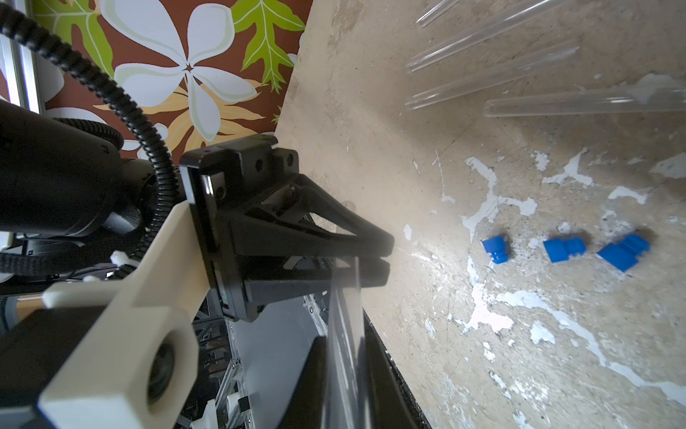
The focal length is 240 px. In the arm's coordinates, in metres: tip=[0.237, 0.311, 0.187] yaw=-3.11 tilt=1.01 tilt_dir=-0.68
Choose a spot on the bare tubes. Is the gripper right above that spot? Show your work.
Bare tubes: at (493, 74)
Going straight down, the gripper lands at: (503, 295)
Offset right in the image ≈ 0.009 m (measured parallel to the ground, though from here the point appears left of the landing spot)
Offset up in the image ≈ 0.182 m
Image right, in the arm's axes = (cos(yaw), sin(yaw)) = (cos(-3.11), sin(-3.11)) = (-1.000, -0.032)
Image up, in the arm's axes = (-sin(yaw), cos(yaw)) = (0.032, -1.000)
Move = offset right × image right + offset up × image up = 0.009 × (-1.000, -0.032) + 0.182 × (0.032, -1.000) = (-0.003, -0.182) m
New position = tip + move = (0.237, 0.311) + (-0.003, -0.182) = (0.234, 0.129) m
Length of the move = √((-0.003)² + (-0.182)²) = 0.182 m
Lined up (within 0.02 m)? 0.182 ≥ 0.02, so no
